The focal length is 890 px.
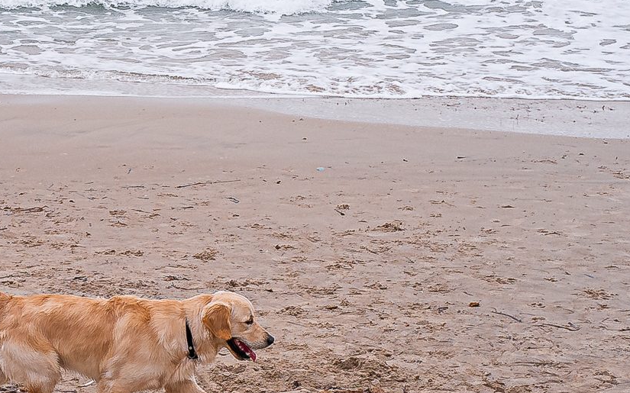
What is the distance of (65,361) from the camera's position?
3.66m

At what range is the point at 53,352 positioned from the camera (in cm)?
364

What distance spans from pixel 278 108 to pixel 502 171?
2.43 metres

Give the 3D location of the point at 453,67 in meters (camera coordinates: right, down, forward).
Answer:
(1.53, -1.41, 9.60)

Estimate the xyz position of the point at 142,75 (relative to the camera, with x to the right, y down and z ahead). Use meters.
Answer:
(-1.80, -1.29, 9.47)

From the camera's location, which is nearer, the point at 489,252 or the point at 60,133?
the point at 489,252

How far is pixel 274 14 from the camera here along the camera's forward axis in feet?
39.7

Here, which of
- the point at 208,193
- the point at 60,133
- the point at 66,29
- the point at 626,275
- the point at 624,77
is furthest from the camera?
the point at 66,29

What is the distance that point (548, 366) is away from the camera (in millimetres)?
4112

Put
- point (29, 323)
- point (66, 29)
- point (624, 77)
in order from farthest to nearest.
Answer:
point (66, 29) → point (624, 77) → point (29, 323)

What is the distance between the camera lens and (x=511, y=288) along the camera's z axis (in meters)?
4.85

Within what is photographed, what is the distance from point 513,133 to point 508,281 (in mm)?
2780

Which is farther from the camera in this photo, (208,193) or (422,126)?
(422,126)

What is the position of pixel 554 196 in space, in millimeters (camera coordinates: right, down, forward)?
(1658, -2, 6092)

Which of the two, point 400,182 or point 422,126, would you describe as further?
point 422,126

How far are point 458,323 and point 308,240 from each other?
1.28m

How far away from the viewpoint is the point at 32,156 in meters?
7.00

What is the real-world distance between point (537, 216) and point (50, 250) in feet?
9.89

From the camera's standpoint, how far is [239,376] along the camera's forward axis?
4223 mm

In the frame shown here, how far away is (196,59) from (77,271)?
5.33 metres

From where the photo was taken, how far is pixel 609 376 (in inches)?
158

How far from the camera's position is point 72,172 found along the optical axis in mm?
6667

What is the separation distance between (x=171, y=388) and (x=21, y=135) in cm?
435
